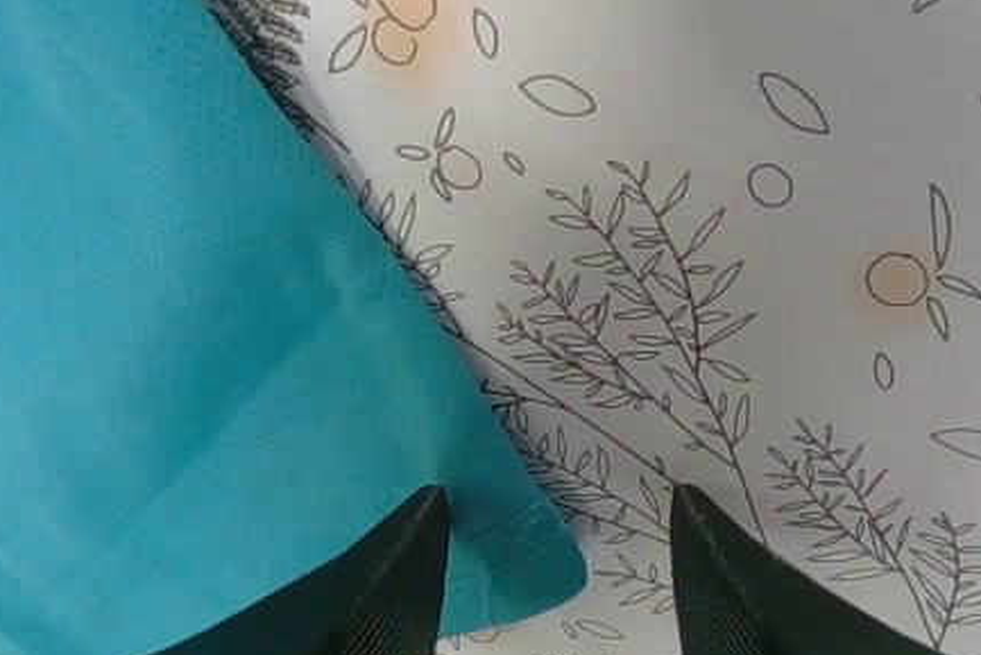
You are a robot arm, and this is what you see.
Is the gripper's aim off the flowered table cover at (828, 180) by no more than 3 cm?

no

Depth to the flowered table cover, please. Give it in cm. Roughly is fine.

Somewhere near 12 cm.

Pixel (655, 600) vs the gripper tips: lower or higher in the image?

Pixel (655, 600) is lower in the image.

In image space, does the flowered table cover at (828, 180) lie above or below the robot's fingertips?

The flowered table cover at (828, 180) appears above the robot's fingertips in the picture.

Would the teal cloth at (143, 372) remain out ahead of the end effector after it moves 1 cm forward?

yes

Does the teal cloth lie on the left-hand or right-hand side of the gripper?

Left, judging by the image.

